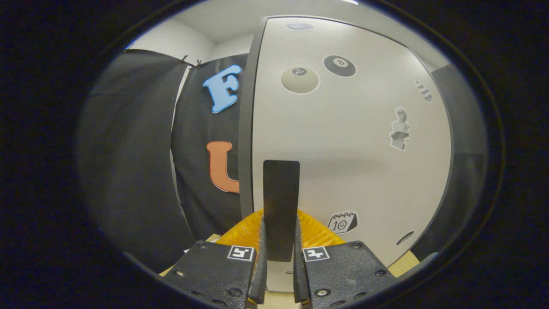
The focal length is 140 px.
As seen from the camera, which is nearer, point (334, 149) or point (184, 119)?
point (334, 149)

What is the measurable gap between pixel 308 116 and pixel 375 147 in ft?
0.28

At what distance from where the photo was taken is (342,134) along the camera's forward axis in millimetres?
137

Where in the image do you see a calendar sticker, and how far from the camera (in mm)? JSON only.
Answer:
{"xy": [342, 222], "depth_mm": 145}

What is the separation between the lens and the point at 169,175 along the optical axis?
65.1 centimetres

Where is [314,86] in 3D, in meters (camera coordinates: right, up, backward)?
(0.041, 0.096, -0.137)

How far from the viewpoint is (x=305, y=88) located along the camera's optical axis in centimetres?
13.8

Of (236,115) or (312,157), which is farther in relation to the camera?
(236,115)

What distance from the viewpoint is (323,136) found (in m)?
0.14

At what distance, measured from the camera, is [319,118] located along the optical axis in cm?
13.9

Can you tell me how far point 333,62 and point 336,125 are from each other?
0.335 feet

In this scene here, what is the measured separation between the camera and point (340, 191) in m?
0.14

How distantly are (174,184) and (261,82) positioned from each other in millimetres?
876

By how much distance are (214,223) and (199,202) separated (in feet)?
0.57

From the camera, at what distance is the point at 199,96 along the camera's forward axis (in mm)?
696

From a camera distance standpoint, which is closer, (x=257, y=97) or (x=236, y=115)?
(x=257, y=97)

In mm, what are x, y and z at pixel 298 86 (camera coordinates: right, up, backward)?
(23, 96, -139)

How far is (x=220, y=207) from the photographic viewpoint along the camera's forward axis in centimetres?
67.8
